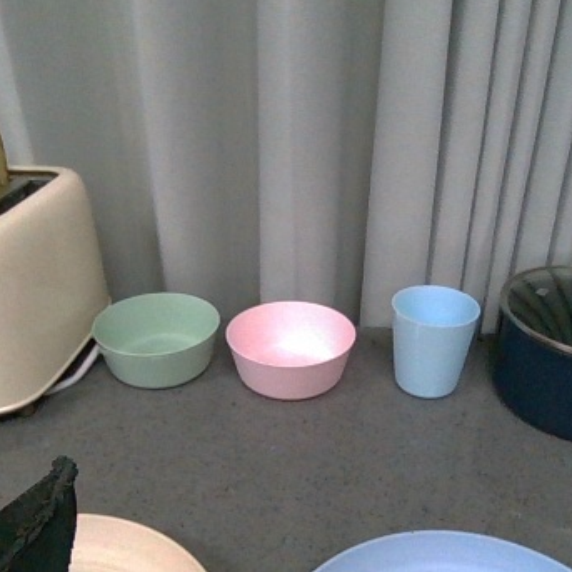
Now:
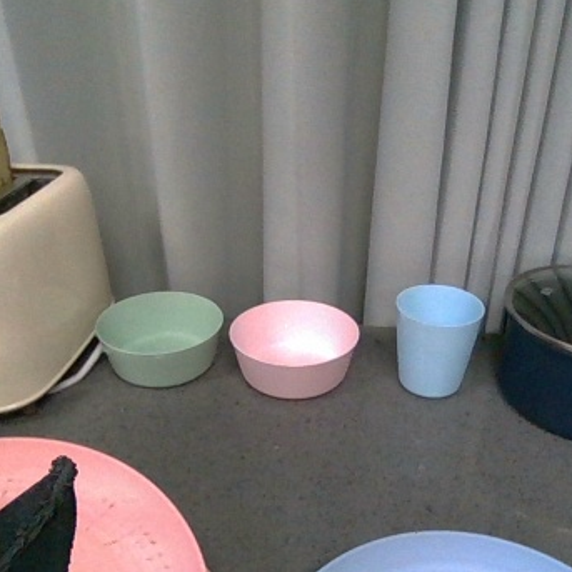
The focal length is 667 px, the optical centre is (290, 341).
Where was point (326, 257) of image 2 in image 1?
[322, 258]
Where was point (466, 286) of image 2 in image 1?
[461, 286]
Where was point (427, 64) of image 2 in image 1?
[422, 66]
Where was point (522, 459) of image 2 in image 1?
[518, 459]
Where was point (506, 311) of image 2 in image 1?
[501, 311]
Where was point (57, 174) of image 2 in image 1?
[54, 176]
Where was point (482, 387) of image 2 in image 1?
[478, 388]
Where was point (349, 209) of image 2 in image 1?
[345, 210]
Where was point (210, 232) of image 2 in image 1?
[207, 233]
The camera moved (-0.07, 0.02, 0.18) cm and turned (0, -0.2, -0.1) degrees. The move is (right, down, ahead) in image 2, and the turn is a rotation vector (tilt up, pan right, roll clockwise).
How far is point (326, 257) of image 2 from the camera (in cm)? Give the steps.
Match in image 1: (322, 258)
Lens distortion: small
Corrected for the turn = (322, 258) rotated by (0, 0.2, 0.1) degrees = (324, 258)
Shift in x = 324 − 326 = -2 px, too small to triangulate
Estimated depth ≈ 64.4 cm
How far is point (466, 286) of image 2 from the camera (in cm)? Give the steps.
Match in image 1: (461, 286)
Lens distortion: small
Corrected for the turn = (461, 286) rotated by (0, 0.2, 0.1) degrees = (464, 286)
Shift in x = 464 − 466 = -2 px, too small to triangulate
Estimated depth ≈ 64.6 cm
